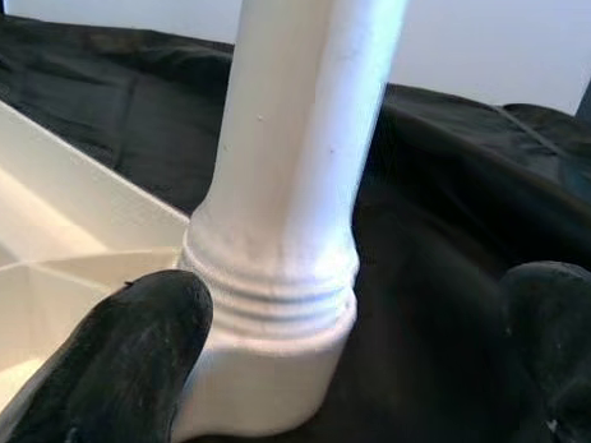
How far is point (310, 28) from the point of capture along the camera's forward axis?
94 mm

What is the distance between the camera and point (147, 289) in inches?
3.38

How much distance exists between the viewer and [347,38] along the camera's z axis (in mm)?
95

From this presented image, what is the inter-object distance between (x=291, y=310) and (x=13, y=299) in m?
0.07

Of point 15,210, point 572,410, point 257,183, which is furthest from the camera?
point 15,210

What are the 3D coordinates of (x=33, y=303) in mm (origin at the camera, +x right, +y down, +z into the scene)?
(-67, 21, 134)

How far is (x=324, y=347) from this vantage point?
12.0cm

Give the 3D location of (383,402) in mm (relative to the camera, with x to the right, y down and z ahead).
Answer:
(24, 50, 138)

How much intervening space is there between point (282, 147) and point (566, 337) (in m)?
0.06

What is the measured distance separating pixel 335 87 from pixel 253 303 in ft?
0.16

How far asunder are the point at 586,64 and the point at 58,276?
2.343 feet

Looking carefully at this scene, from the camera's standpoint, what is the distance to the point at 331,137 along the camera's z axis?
0.338 ft

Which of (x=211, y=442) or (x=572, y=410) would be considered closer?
(x=572, y=410)

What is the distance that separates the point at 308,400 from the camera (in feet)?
0.41

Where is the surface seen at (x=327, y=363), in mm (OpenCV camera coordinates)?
(8, 35, 124)

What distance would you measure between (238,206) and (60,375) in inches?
2.23

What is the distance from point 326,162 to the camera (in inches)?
4.17

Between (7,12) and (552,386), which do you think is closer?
(552,386)

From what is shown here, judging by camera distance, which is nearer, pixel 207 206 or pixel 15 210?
pixel 207 206

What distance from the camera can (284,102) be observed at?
0.328ft

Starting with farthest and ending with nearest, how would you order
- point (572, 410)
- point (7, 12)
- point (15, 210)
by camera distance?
point (7, 12), point (15, 210), point (572, 410)

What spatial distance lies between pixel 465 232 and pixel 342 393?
131mm

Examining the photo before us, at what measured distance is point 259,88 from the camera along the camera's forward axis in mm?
102
